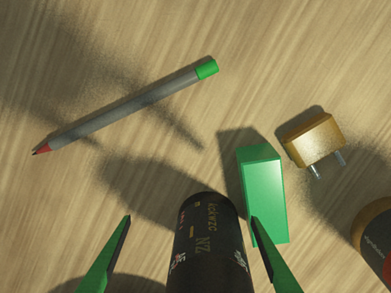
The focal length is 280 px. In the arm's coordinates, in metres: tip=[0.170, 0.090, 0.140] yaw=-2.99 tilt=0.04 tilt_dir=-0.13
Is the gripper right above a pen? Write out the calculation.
Pen: at (130, 106)
Spot straight below the gripper: (194, 174)
Error right in the picture ≈ -0.044 m
Error up in the picture ≈ 0.052 m
Picture right, in the arm's axes = (cos(yaw), sin(yaw)) = (cos(-2.99), sin(-2.99)) = (-0.989, -0.151)
Picture up, in the arm's axes = (-sin(yaw), cos(yaw)) = (0.151, -0.989)
Move = error right × picture right + error up × picture up = -0.044 × (-0.989, -0.151) + 0.052 × (0.151, -0.989) = (0.051, -0.045) m
Target = tip + move = (0.170, 0.090) + (0.051, -0.045) = (0.221, 0.045) m
Distance to move = √(0.051² + (-0.045)²) = 0.068 m
Lined up (within 0.02 m)? 0.068 ≥ 0.02, so no
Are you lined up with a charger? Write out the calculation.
Charger: at (315, 142)
Spot straight below the gripper: (194, 174)
Error right in the picture ≈ 0.081 m
Error up in the picture ≈ 0.031 m
Picture right, in the arm's axes = (cos(yaw), sin(yaw)) = (cos(-2.99), sin(-2.99)) = (-0.989, -0.151)
Picture up, in the arm's axes = (-sin(yaw), cos(yaw)) = (0.151, -0.989)
Move = error right × picture right + error up × picture up = 0.081 × (-0.989, -0.151) + 0.031 × (0.151, -0.989) = (-0.075, -0.043) m
Target = tip + move = (0.170, 0.090) + (-0.075, -0.043) = (0.095, 0.047) m
Distance to move = √((-0.075)² + (-0.043)²) = 0.086 m
Lined up (within 0.02 m)? 0.086 ≥ 0.02, so no
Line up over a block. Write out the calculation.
Block: at (263, 191)
Spot straight below the gripper: (194, 174)
Error right in the picture ≈ 0.044 m
Error up in the picture ≈ 0.004 m
Picture right, in the arm's axes = (cos(yaw), sin(yaw)) = (cos(-2.99), sin(-2.99)) = (-0.989, -0.151)
Picture up, in the arm's axes = (-sin(yaw), cos(yaw)) = (0.151, -0.989)
Move = error right × picture right + error up × picture up = 0.044 × (-0.989, -0.151) + 0.004 × (0.151, -0.989) = (-0.043, -0.011) m
Target = tip + move = (0.170, 0.090) + (-0.043, -0.011) = (0.127, 0.079) m
Distance to move = √((-0.043)² + (-0.011)²) = 0.044 m
Lined up to begin with (within 0.02 m)? 0.044 ≥ 0.02, so no
